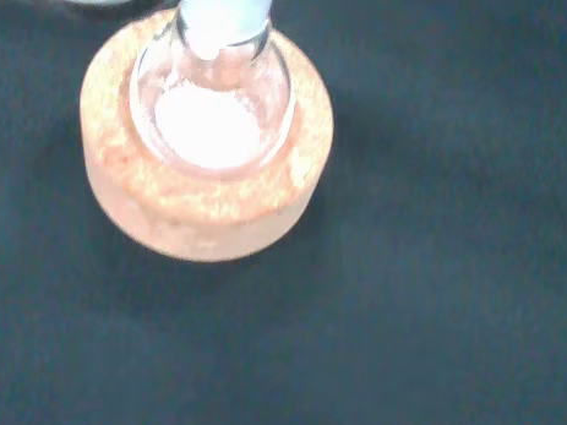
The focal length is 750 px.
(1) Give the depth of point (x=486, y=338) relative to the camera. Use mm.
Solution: 251 mm or so.
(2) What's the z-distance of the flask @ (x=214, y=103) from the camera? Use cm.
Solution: That's 22.3 cm.
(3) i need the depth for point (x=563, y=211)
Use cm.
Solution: About 28.2 cm.
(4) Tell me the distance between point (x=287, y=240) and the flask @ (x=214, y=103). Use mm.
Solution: approx 55 mm
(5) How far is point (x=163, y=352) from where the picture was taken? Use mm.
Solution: Estimated at 227 mm.
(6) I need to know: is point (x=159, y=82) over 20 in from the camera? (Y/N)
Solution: N
